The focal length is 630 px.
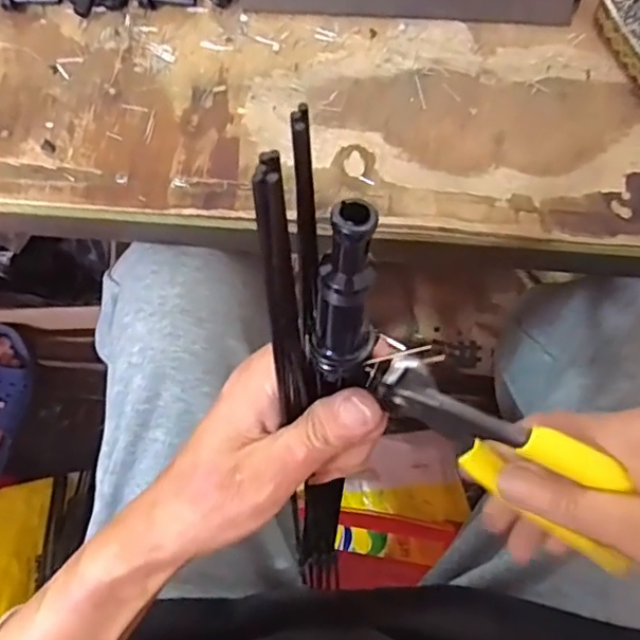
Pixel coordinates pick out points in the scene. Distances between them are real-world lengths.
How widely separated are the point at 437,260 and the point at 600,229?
0.685 meters

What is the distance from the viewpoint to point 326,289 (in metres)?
0.198

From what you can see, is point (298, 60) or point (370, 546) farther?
point (370, 546)

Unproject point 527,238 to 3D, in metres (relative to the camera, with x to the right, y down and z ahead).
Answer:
(0.126, -0.049, 0.377)

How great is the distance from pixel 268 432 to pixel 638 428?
13.9cm

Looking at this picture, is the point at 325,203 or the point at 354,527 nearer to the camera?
the point at 325,203

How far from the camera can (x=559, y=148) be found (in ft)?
1.269

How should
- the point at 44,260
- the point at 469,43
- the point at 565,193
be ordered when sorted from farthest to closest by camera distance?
the point at 44,260, the point at 469,43, the point at 565,193

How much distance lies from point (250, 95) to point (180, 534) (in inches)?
11.18

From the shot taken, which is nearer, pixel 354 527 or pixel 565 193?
pixel 565 193

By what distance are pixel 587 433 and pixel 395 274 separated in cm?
85.8

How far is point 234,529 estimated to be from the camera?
253 mm

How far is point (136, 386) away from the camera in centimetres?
42.8

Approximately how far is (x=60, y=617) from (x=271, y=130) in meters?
0.297

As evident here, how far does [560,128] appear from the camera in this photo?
1.284ft

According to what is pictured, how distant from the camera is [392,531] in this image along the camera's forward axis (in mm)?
971

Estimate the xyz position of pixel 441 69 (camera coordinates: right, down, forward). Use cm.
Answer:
(8.0, -16.4, 41.2)

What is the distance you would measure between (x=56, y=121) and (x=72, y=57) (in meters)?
0.048

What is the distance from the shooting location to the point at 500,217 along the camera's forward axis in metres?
0.380

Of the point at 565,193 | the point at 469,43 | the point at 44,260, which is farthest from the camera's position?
the point at 44,260

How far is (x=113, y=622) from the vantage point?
0.286 meters

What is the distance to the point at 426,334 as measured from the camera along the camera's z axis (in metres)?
1.099

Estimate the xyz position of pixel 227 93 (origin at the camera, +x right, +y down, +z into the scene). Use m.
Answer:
(-0.060, -0.148, 0.418)
